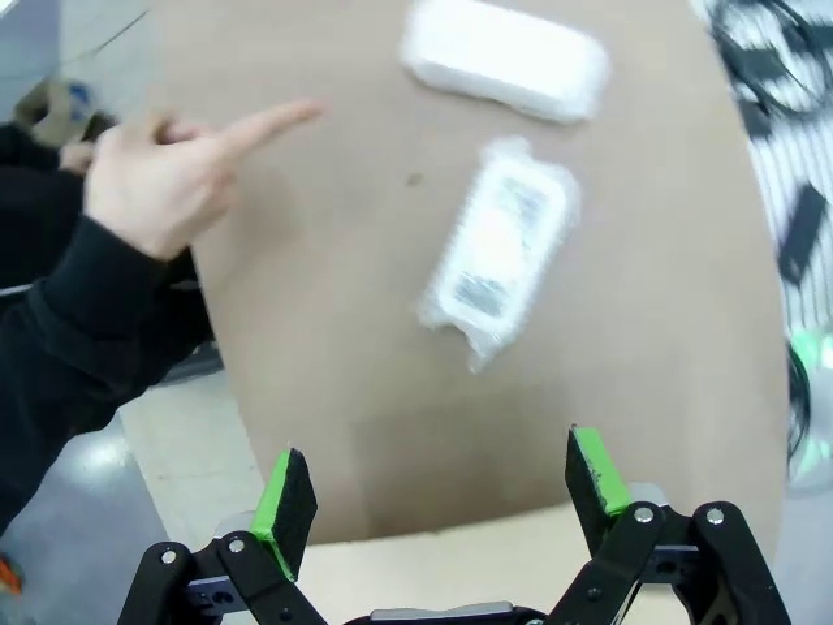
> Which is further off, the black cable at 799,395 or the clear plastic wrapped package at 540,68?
the black cable
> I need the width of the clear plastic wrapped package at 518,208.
roughly 8.1 cm
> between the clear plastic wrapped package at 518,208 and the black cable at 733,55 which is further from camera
the black cable
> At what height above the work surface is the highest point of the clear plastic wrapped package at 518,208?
roughly 5.2 cm
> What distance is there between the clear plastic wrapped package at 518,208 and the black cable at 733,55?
roughly 47.2 cm
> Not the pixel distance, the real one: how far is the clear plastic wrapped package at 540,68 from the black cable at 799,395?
roughly 58.5 cm
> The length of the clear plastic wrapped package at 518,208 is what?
roughly 15.3 cm
